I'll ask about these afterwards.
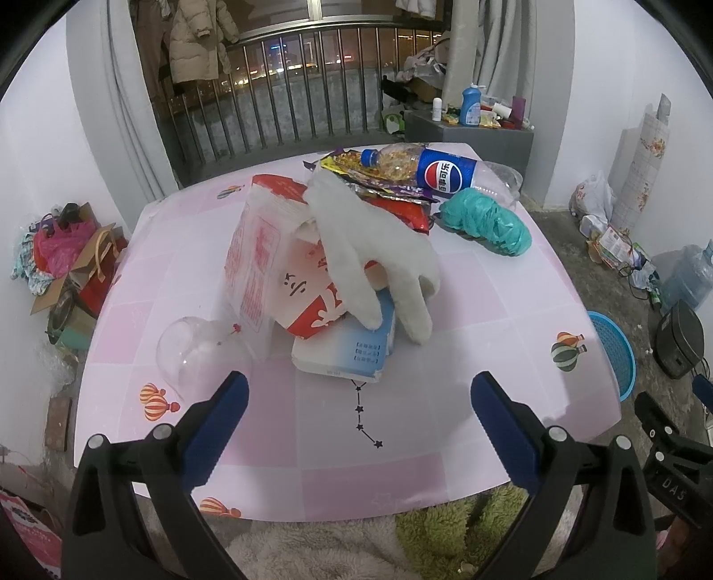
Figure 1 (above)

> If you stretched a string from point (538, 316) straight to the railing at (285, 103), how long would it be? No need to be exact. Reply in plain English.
98 inches
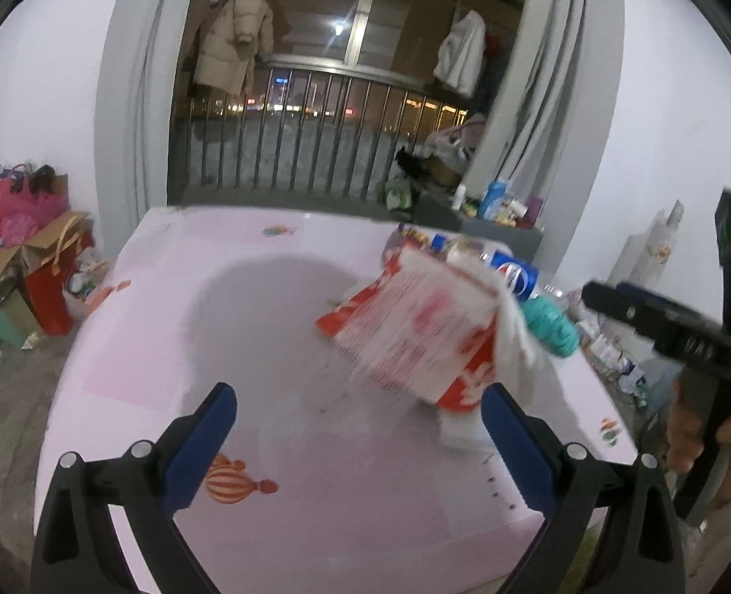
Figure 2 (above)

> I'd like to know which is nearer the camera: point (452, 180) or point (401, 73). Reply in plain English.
Point (452, 180) is nearer the lens.
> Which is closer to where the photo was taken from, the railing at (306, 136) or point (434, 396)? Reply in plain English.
Point (434, 396) is the nearer one.
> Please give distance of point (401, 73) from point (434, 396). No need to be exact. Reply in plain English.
I'd say 100 inches.
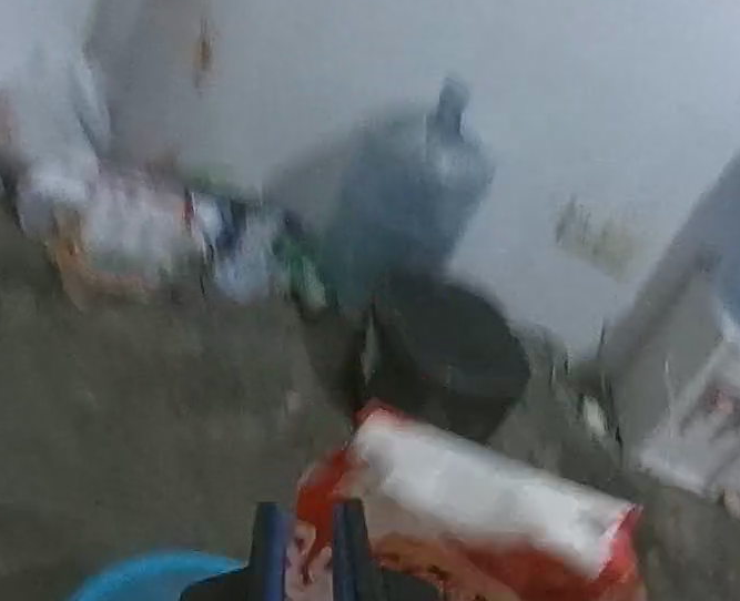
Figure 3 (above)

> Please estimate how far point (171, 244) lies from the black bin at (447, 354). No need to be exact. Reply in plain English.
My estimate is 21 inches.
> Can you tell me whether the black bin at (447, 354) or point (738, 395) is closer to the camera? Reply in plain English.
The black bin at (447, 354) is nearer the lens.
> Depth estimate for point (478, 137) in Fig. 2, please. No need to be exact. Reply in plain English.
Its depth is about 58 inches.
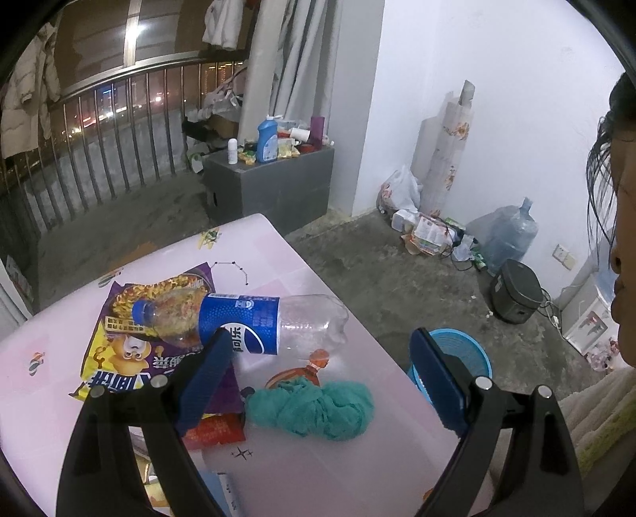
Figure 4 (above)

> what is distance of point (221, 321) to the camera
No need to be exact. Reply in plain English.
The camera is 9 inches from point (221, 321).
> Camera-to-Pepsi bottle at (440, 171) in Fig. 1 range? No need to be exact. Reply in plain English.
Maybe 13 inches.
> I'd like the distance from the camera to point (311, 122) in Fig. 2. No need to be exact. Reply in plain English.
It's roughly 83 inches from the lens.
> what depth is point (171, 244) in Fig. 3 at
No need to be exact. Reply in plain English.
The depth is 46 inches.
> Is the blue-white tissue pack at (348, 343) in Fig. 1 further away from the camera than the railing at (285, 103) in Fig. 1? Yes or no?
no
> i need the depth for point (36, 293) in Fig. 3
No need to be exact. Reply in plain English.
That's 41 inches.
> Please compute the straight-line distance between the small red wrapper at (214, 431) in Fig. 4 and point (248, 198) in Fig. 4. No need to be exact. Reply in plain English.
The distance is about 35 inches.
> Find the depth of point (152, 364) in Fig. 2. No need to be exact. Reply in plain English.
I'd estimate 9 inches.
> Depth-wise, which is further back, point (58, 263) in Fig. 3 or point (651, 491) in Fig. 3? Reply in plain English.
Point (651, 491) in Fig. 3 is more distant.
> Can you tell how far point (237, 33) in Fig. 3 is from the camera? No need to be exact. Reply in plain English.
Roughly 51 inches.
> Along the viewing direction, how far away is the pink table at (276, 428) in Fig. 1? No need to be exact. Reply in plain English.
Roughly 8 inches from the viewpoint.
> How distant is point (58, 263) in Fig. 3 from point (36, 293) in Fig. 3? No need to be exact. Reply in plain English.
Around 3 inches, point to point.
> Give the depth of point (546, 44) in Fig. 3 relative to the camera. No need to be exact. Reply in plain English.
49 inches or so.
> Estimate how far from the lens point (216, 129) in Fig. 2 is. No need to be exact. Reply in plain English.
Estimated at 77 inches.
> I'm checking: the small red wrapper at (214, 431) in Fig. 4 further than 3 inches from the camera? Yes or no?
yes
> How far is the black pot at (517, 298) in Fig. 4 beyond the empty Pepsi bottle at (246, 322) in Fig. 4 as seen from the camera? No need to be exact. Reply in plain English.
by 24 inches
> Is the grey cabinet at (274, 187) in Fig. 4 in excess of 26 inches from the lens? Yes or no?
yes
